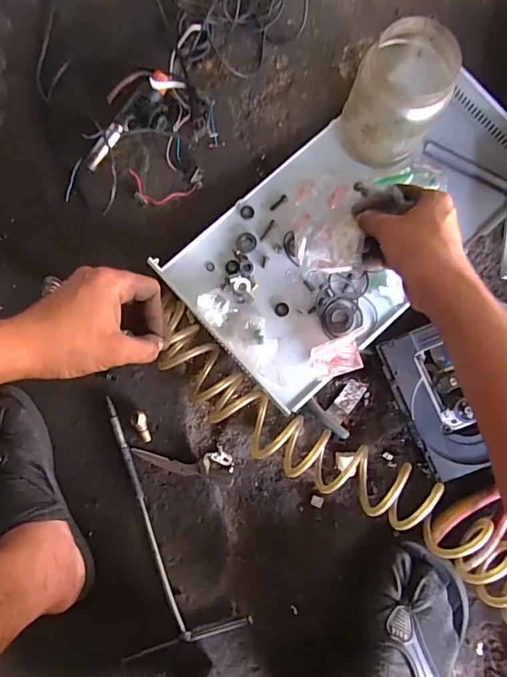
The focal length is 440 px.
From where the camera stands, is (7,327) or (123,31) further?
(123,31)

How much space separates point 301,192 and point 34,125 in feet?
1.299

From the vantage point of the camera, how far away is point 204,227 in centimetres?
55.7

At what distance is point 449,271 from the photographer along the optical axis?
363 mm

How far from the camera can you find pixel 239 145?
576 mm

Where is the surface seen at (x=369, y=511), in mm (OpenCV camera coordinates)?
(136, 202, 519)

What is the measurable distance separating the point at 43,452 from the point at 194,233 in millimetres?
339

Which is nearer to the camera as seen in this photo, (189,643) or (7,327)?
(7,327)

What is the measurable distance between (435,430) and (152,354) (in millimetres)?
348

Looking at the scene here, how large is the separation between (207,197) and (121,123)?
14.1 centimetres

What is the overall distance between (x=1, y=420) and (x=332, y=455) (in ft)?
1.366

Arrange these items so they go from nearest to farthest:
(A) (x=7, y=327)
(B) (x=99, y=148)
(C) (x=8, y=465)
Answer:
(A) (x=7, y=327), (C) (x=8, y=465), (B) (x=99, y=148)

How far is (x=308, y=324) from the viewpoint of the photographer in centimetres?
53.7

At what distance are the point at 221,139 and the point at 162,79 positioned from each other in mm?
101

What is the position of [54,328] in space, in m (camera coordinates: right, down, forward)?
(-0.151, -0.008, 0.337)

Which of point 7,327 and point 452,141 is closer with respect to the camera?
point 7,327

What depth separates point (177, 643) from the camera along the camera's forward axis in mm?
550

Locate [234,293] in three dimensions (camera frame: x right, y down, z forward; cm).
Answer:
(-2.3, -5.5, 53.9)

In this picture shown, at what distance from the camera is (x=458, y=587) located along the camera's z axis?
506 mm

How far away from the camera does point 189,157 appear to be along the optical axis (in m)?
0.580

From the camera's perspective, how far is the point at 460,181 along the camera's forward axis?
560mm

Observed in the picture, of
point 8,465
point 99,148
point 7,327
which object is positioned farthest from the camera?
point 99,148

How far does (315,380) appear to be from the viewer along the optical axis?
1.718ft
